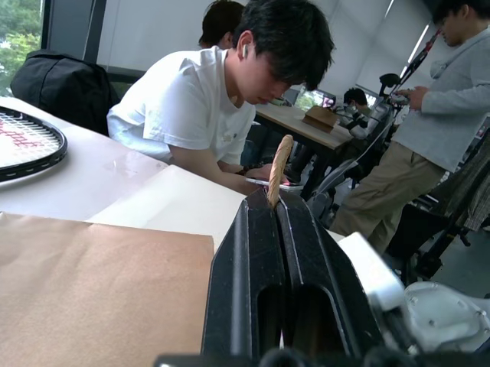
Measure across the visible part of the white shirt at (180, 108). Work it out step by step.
Physical span ≈ 23.7 cm
Endpoints: (180, 147), (182, 52)
Span in the image = √((182 - 180)² + (147 - 52)²) = 95 px
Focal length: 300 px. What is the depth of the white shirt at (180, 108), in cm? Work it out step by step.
Depth = focal length · physical span / span in the image = 300 · 23.7 / 95 = 74.8 cm
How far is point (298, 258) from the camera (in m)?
0.063
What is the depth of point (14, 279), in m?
0.269
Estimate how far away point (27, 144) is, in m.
0.478
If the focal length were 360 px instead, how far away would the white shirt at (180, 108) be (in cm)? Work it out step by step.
Depth = focal length · physical span / span in the image = 360 · 23.7 / 95 = 89.8 cm
